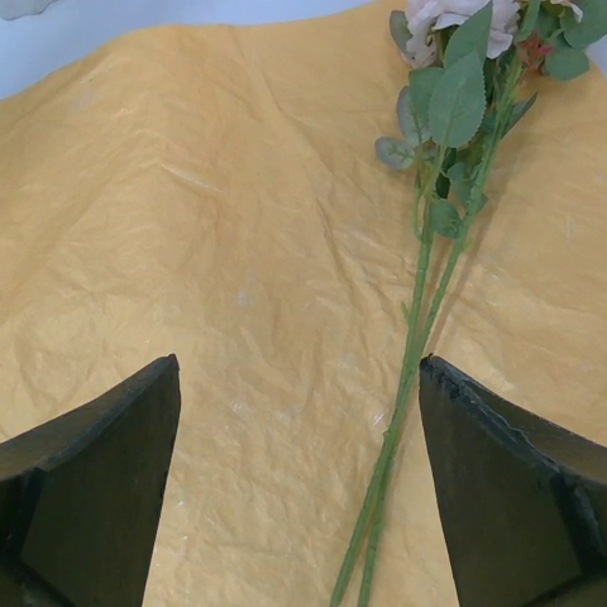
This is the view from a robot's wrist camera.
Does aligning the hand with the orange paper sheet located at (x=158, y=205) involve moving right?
No
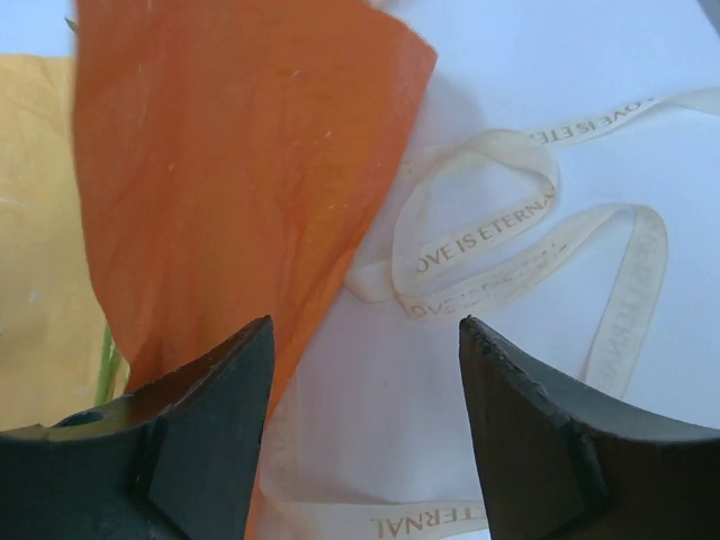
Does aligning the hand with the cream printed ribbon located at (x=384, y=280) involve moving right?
Yes
